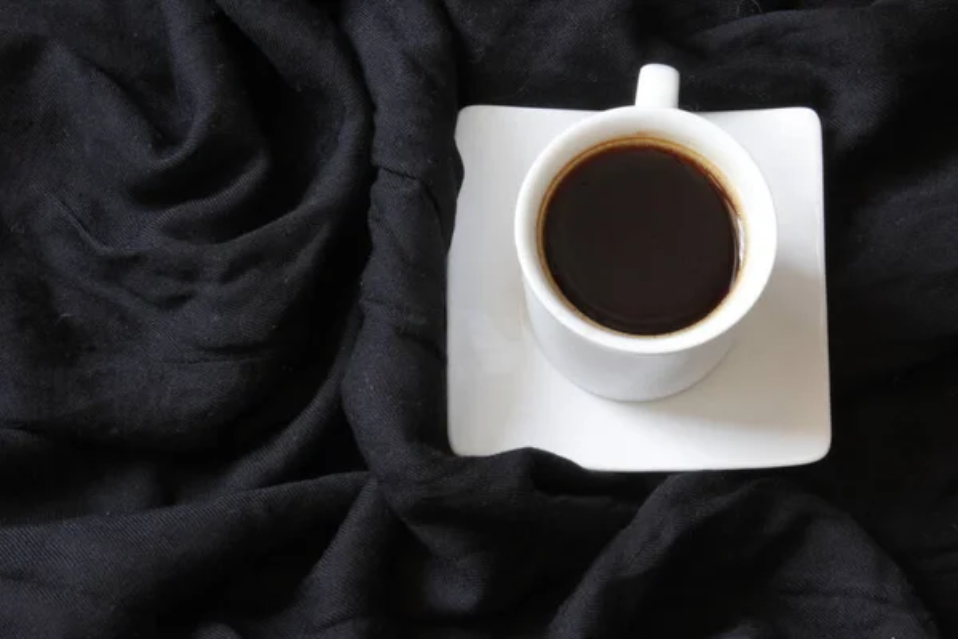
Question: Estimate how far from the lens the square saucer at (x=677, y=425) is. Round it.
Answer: 23 inches

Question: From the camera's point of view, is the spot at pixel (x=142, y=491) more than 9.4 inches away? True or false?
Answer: true

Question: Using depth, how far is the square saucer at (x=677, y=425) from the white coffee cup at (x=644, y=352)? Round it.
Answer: 2 inches

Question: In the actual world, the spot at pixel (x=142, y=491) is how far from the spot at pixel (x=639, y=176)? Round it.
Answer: 7 inches

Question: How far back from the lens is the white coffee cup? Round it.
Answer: 21 inches

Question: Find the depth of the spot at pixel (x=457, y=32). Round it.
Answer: 24 inches

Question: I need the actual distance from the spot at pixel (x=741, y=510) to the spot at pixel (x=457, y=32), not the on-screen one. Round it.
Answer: 7 inches

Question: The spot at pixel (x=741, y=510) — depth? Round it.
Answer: 23 inches

